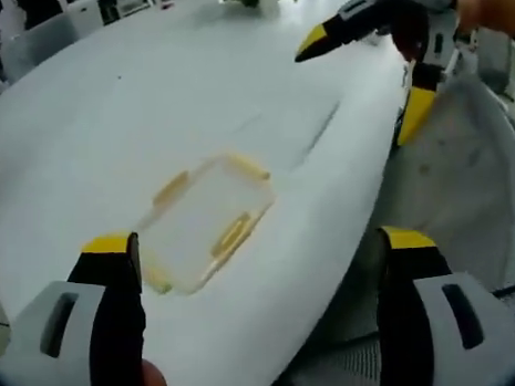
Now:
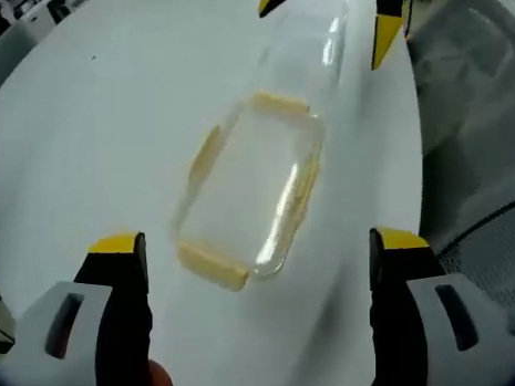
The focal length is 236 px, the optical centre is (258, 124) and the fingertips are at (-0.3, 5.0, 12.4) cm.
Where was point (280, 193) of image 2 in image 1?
[215, 237]
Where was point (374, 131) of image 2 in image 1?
[321, 210]
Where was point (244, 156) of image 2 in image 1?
[200, 200]
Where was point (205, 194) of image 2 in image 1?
[164, 220]
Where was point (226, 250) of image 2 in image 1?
[164, 264]
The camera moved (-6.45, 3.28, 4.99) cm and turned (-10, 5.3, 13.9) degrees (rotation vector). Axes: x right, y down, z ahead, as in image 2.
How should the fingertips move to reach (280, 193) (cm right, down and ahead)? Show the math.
Same point in image 1: (215, 237)
Lens distortion: significant, but it mostly cancels in the depth
Without the rotation = (215, 237) rotated by (10, -5.3, -13.9) degrees = (218, 200)
Shift in x = 218 − 280 = -62 px
Pixels from centre = 218 − 258 = -40 px
Depth = (focal length × move right − pixels from centre × move ahead) ÷ shift = (236 × (-6.45) − (-40) × 4.99) ÷ (-62) = (-1522.2 − (-199.6)) ÷ (-62) = -1322.6 ÷ (-62) = 21.3 cm
Right of the camera ≈ 2.1 cm
Down from the camera ≈ 6.4 cm
Offset = (right, down, depth) − fingertips = (2.1, 6.4, 21.3) − (-0.3, 5.0, 12.4) = (2.4, 1.4, 8.9) cm
Between the fingers? no
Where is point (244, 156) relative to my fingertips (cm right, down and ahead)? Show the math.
Same point in image 1: (200, 200)
Lens distortion: small
Without the rotation = (200, 200) rotated by (10, -5.3, -13.9) degrees = (194, 172)
Shift in x = 194 − 244 = -50 px
Pixels from centre = 194 − 258 = -64 px
Depth = (focal length × move right − pixels from centre × move ahead) ÷ shift = (236 × (-6.45) − (-64) × 4.99) ÷ (-50) = (-1522.2 − (-319.36)) ÷ (-50) = -1202.84 ÷ (-50) = 24.1 cm
Right of the camera = (x − centre x) × depth ÷ focal length = (244 − 258) × 24.1 ÷ 236 = -1.4 cm
Down from the camera = (y − centre y) × depth ÷ focal length = (156 − 124) × 24.1 ÷ 236 = 3.3 cm
Offset = (right, down, depth) − fingertips = (-1.4, 3.3, 24.1) − (-0.3, 5.0, 12.4) = (-1.1, -1.7, 11.7) cm
Between the fingers? no
